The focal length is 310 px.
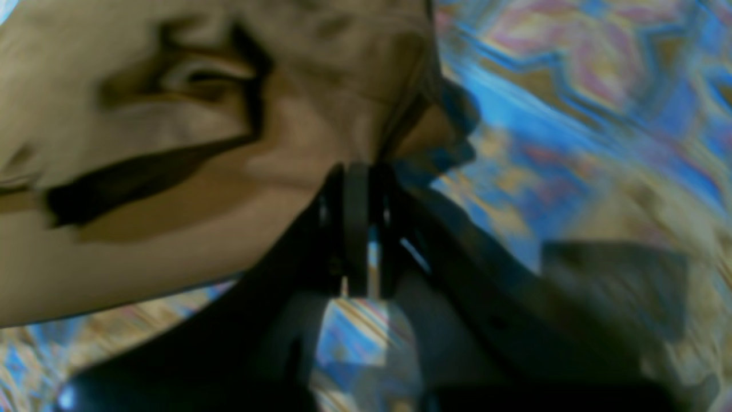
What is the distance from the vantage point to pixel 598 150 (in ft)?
0.400

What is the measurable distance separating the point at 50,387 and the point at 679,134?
13.05 inches

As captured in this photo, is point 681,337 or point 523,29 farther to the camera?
point 523,29

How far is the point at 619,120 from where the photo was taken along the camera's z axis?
121 mm

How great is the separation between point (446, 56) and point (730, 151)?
11.1 cm

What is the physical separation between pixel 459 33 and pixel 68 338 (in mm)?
255

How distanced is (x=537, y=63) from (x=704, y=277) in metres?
0.100

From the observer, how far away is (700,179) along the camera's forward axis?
11.3 cm

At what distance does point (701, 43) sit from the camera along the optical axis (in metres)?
0.116

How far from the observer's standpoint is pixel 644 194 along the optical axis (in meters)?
0.117

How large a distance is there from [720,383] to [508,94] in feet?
0.424

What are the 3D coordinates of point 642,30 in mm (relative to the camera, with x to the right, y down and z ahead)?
(109, -69, 121)

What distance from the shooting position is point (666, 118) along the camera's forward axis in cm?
11.7

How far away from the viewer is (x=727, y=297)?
108 mm

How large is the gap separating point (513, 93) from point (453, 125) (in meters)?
0.028

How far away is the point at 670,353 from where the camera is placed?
111 mm

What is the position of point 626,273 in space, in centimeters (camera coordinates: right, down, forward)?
(9.7, 2.5, 11.6)

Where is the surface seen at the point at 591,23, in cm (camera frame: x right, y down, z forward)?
(9.1, -7.5, 12.6)

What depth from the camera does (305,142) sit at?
0.135 metres
